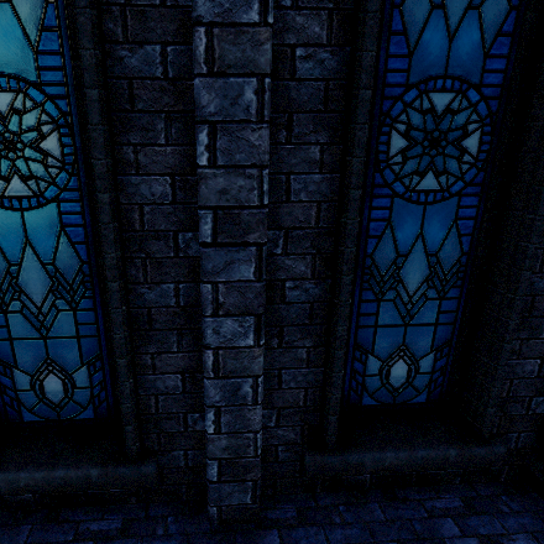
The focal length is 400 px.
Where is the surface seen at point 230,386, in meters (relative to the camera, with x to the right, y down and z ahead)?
(-0.31, 0.84, 2.83)

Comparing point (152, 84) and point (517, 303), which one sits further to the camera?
point (517, 303)

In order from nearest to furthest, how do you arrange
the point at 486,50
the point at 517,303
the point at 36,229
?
the point at 36,229 < the point at 486,50 < the point at 517,303

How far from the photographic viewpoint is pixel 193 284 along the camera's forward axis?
2845mm

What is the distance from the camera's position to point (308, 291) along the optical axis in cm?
302

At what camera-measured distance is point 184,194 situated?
8.71 ft

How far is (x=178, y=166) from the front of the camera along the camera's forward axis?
2596mm

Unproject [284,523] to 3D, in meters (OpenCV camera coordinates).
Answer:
(0.10, 2.14, 3.28)

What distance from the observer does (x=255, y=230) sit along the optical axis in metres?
2.53

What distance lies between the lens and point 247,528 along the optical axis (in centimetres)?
320

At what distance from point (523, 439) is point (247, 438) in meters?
2.60

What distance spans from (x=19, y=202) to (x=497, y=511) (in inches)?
184

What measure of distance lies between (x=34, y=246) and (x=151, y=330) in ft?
3.53

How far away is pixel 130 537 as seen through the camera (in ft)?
9.92

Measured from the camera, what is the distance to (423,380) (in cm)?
373

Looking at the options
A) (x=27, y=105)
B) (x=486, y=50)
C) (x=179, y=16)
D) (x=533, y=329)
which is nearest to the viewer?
(x=179, y=16)

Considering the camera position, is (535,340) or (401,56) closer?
(401,56)

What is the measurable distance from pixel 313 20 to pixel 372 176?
1113 mm

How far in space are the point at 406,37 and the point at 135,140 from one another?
1940mm

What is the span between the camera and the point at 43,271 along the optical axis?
285 cm

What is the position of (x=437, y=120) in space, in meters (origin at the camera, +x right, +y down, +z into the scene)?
(1.16, -1.08, 3.06)

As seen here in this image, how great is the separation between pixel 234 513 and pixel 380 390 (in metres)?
1.67

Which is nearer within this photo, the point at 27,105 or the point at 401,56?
the point at 27,105
